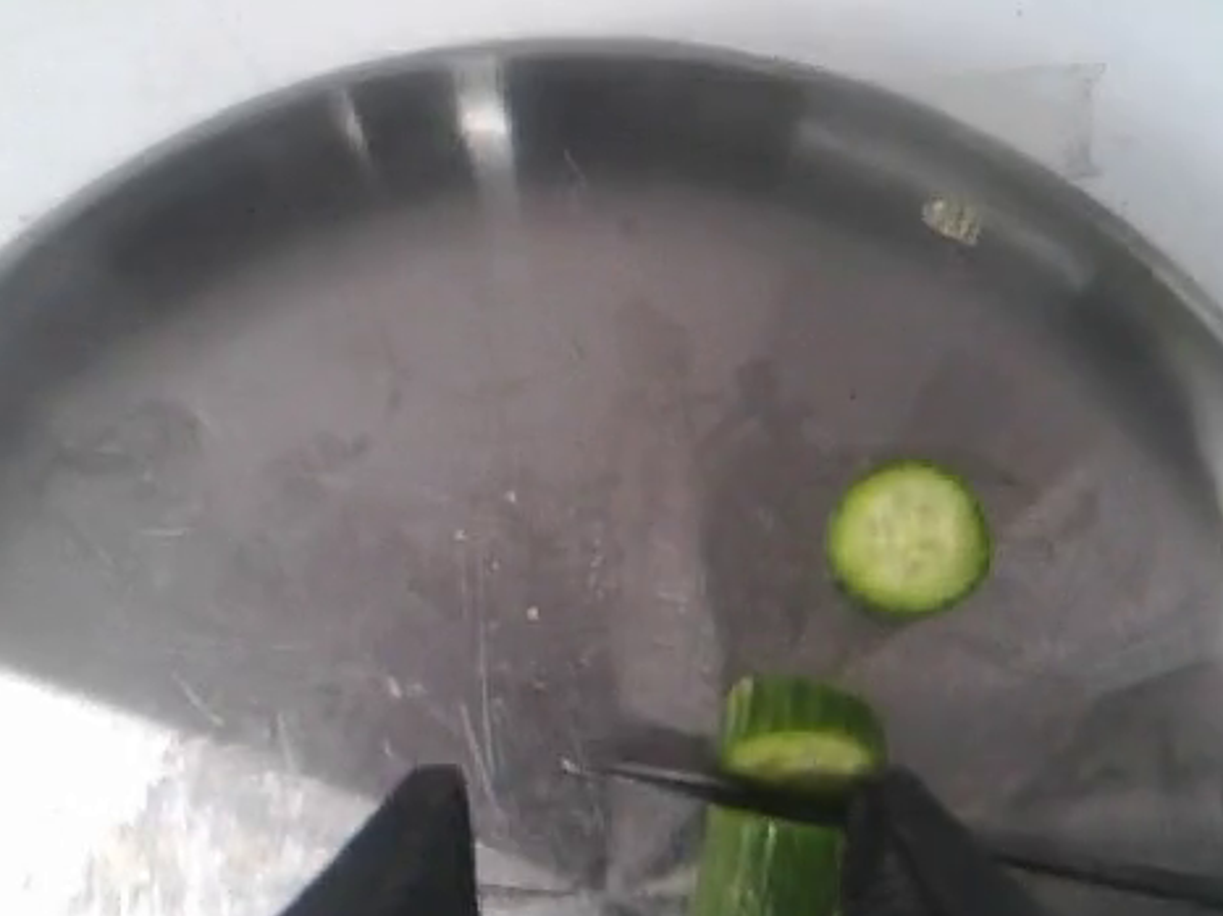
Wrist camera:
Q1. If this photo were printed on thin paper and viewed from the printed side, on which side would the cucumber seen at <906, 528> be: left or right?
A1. right

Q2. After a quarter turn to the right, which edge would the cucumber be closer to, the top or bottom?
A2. bottom

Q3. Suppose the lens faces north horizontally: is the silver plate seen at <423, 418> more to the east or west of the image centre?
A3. west

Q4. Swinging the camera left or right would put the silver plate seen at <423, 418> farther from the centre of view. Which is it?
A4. right

